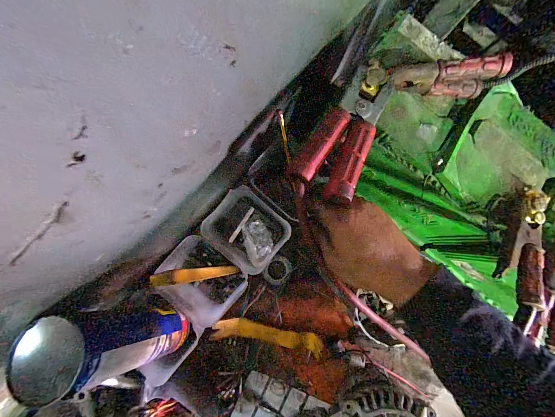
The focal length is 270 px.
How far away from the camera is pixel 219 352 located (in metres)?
0.40

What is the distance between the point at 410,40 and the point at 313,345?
0.45 metres

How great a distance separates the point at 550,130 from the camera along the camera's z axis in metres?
0.35

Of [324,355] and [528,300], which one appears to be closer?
[528,300]

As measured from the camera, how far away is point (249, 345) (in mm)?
424

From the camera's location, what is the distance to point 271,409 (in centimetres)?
42.7

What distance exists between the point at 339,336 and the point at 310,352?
0.177 feet

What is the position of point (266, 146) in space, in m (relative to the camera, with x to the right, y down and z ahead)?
(-0.014, -0.083, 0.361)

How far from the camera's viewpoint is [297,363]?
43.4 cm

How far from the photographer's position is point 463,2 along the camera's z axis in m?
0.32

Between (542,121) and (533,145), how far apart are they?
35 millimetres

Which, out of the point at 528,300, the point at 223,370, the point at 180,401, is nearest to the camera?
the point at 528,300

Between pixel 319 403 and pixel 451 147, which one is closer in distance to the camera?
pixel 451 147

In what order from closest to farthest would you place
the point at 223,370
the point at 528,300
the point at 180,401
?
the point at 528,300
the point at 180,401
the point at 223,370

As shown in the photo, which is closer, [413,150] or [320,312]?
[413,150]

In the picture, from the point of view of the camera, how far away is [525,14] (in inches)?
11.57

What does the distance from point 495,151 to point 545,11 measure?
14.7cm

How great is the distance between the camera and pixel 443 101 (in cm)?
34.4

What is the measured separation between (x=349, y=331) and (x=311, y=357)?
0.242ft

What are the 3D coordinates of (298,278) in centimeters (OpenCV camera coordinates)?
(3.3, 11.3, 43.6)

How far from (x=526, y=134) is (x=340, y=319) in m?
0.36

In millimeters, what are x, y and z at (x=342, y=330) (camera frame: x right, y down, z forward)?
(101, 190, 424)

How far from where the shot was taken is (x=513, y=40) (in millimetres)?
315
